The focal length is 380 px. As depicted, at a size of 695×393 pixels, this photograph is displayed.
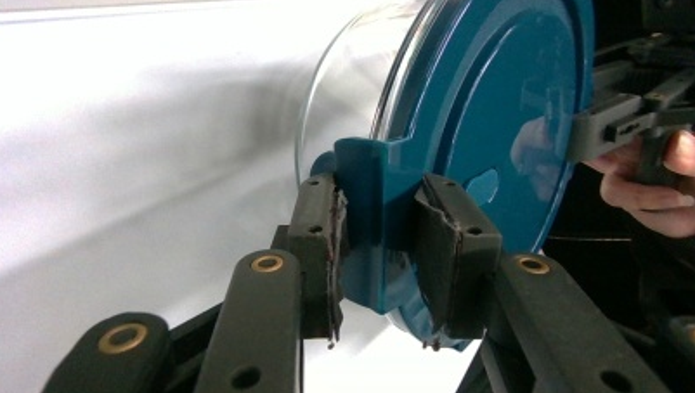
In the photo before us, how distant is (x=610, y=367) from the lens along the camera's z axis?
4.7 centimetres

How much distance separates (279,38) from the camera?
22.9 cm

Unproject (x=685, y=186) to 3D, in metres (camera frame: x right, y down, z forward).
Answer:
(0.209, -0.006, 0.233)

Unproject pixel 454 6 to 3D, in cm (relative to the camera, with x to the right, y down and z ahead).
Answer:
(2.8, -5.0, 9.8)

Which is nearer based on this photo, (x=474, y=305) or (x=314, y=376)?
(x=474, y=305)

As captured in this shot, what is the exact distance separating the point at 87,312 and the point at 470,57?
5.83 inches

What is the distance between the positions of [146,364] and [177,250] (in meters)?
0.11

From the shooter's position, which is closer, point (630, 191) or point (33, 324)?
point (33, 324)

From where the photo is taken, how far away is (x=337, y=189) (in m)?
0.10

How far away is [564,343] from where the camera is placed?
2.02 inches

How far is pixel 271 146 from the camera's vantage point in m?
0.20

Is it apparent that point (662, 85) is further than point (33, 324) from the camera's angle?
Yes

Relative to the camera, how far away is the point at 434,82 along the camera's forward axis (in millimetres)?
98

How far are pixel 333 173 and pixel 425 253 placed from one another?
0.03 meters

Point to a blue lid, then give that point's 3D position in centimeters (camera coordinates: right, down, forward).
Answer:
(486, 116), at (4.9, -2.8, 13.4)

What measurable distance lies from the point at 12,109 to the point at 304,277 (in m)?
0.13

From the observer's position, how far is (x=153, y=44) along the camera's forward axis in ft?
0.57

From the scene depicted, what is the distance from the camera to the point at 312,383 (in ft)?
0.54
